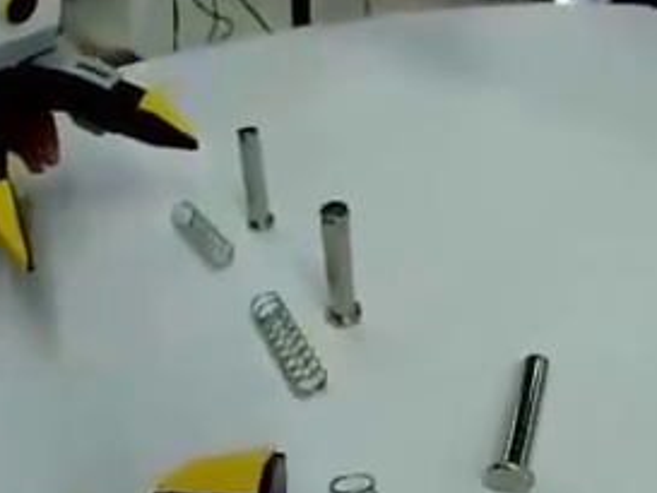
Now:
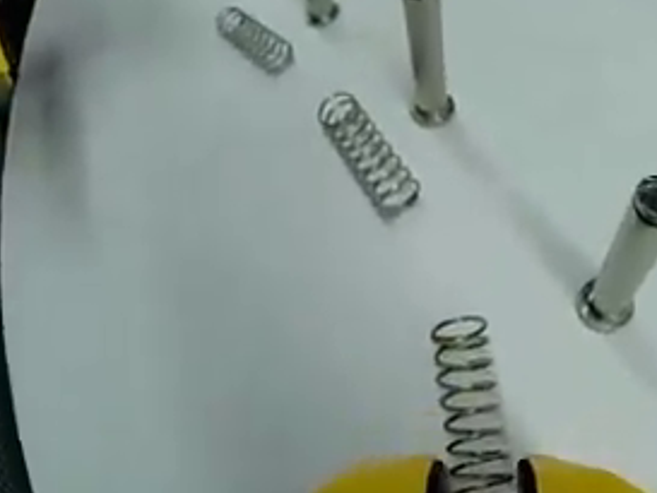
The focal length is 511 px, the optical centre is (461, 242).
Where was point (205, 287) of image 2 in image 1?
[151, 436]
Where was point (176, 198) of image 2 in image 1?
[131, 361]
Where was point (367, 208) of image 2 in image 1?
[284, 388]
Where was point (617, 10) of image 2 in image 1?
[508, 226]
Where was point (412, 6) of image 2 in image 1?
[328, 229]
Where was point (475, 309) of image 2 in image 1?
[366, 468]
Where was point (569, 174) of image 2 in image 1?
[450, 368]
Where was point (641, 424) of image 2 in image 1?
out of view
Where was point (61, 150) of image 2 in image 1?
[31, 298]
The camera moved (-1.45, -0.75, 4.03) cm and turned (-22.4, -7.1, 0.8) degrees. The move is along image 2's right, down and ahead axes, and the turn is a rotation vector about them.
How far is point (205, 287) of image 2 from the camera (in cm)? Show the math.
Same point in image 1: (151, 436)
Lens distortion: too large to triangulate
Estimated depth ≈ 15.2 cm
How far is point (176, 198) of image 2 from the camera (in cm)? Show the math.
Same point in image 1: (131, 361)
Lens distortion: too large to triangulate
Estimated depth ≈ 17.1 cm
